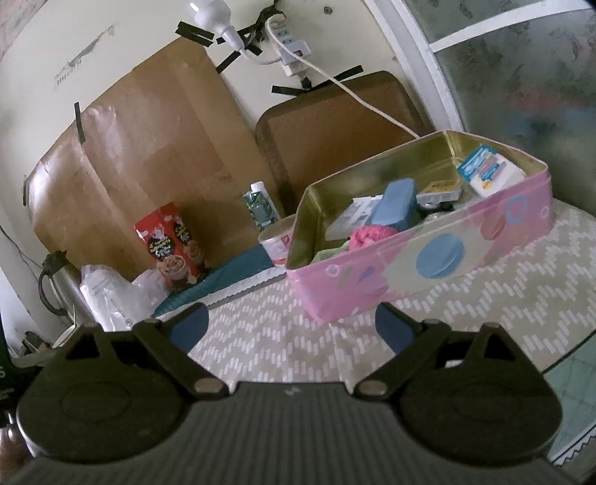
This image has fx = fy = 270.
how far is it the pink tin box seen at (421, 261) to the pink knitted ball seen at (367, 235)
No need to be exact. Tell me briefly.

About 7 centimetres, straight-line.

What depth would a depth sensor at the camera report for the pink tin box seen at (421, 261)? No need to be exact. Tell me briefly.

Estimated at 22 centimetres.

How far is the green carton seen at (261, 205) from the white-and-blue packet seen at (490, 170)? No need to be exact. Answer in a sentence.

That's roughly 42 centimetres.

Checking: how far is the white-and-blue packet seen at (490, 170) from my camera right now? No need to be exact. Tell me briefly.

25 centimetres from the camera.

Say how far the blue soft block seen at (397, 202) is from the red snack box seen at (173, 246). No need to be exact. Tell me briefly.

Just about 43 centimetres.

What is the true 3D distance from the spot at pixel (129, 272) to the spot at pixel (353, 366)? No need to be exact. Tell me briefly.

roughly 70 centimetres

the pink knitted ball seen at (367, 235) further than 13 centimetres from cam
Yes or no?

Yes

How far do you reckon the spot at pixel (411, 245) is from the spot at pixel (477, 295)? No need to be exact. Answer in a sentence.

It's about 7 centimetres.

